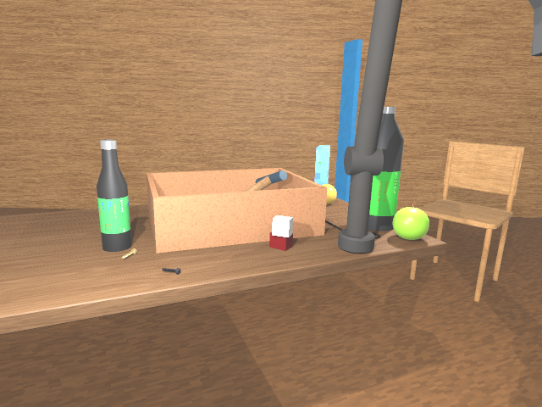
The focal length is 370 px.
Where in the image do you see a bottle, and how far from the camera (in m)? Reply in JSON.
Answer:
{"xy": [113, 201], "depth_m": 0.763}

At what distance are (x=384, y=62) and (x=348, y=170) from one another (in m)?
0.222

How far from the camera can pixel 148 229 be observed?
936 millimetres

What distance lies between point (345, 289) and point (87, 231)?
1.650 m

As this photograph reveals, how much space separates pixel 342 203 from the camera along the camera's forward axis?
122.8cm

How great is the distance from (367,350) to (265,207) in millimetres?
1133

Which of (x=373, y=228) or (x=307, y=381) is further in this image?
(x=307, y=381)

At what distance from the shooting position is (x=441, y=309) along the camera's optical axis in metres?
2.022

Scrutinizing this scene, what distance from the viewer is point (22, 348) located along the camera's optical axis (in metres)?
1.628

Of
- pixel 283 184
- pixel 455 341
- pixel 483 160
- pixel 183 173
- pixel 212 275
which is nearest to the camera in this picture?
pixel 212 275

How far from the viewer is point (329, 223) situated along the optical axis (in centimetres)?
100.7

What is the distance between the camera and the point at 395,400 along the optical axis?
4.546 feet

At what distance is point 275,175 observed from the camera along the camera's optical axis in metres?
1.003

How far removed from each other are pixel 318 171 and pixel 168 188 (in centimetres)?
49.7

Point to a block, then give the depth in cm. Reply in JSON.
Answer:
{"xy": [282, 225], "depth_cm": 80.3}

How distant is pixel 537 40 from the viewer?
0.996 ft

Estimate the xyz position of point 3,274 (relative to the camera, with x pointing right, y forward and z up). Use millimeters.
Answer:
(-485, 676, -128)

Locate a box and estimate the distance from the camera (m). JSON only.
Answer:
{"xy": [322, 164], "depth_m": 1.246}

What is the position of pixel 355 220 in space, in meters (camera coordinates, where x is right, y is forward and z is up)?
(0.183, 0.809, -0.038)

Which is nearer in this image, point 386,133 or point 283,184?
point 386,133
